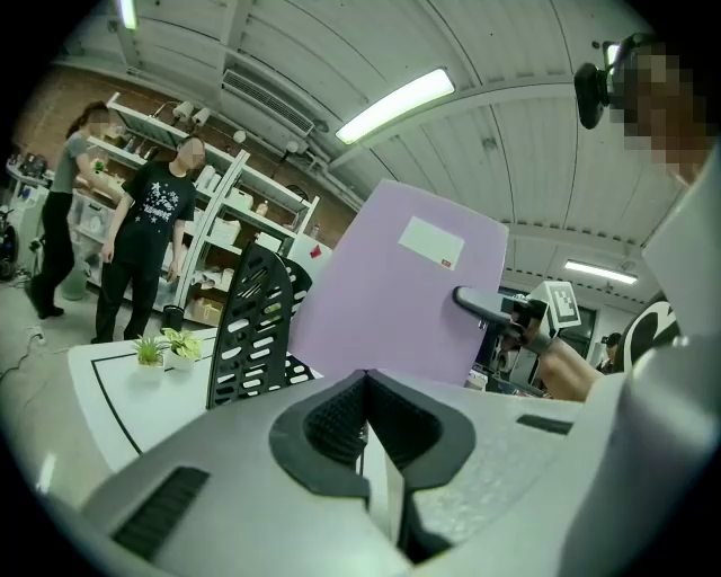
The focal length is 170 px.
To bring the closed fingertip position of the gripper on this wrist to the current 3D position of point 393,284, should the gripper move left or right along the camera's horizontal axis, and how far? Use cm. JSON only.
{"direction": "right", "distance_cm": 3.1}

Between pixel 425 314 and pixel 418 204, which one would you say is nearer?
pixel 425 314

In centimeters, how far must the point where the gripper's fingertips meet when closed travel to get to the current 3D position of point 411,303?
11.5

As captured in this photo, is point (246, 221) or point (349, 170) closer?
point (246, 221)

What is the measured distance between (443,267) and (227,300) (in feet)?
1.03

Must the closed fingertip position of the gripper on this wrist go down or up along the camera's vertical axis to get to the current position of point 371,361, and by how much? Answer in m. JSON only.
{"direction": "down", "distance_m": 0.033}

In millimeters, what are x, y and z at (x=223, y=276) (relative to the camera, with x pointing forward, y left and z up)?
(1571, 1537, 130)

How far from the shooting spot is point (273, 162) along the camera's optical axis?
6.769 feet

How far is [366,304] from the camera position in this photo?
20.9cm

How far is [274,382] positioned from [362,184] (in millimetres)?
3368

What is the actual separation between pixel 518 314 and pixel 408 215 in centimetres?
20.4

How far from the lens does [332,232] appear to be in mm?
3057

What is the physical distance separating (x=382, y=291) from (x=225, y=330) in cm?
23.8

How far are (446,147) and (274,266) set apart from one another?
2300mm

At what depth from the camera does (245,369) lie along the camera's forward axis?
0.671ft

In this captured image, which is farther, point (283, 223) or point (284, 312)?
point (283, 223)

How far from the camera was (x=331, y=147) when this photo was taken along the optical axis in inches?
82.80

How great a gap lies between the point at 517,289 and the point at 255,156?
574.4cm

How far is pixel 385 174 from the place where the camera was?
237.6 centimetres

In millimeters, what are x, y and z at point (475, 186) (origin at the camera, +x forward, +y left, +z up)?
(1836, -1511, 1368)

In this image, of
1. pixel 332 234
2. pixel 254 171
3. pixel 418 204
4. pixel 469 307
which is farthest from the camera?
pixel 332 234

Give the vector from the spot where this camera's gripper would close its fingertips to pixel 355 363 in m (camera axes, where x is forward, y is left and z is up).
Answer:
(0.085, 0.017, -0.037)

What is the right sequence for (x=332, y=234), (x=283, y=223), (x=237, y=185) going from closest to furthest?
(x=237, y=185) < (x=283, y=223) < (x=332, y=234)

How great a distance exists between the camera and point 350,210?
318.0 cm

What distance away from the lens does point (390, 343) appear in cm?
19.6

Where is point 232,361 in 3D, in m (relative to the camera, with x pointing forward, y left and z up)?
(0.207, 0.195, -0.109)

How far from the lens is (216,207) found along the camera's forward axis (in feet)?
4.40
